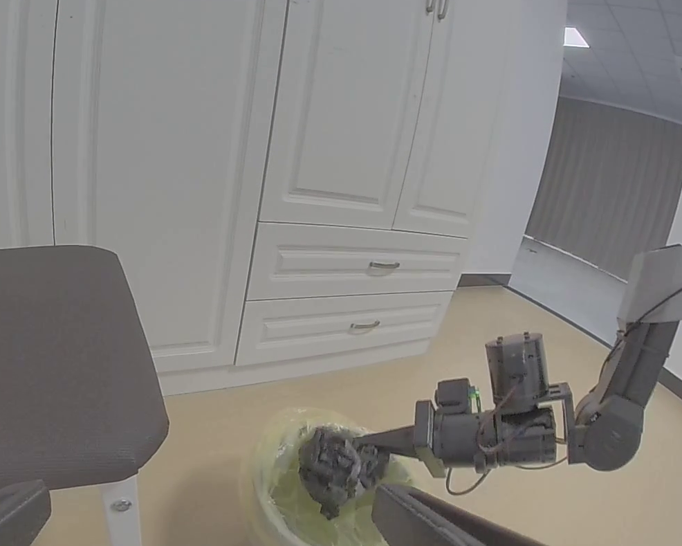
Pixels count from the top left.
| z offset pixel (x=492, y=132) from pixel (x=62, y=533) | 76.2 centimeters |
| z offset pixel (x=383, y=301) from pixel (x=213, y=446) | 41.1 centimeters |
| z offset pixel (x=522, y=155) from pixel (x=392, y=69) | 157.2 centimeters |
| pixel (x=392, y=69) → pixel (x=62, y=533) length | 113.9 centimeters |
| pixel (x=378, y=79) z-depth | 79.5 centimeters |
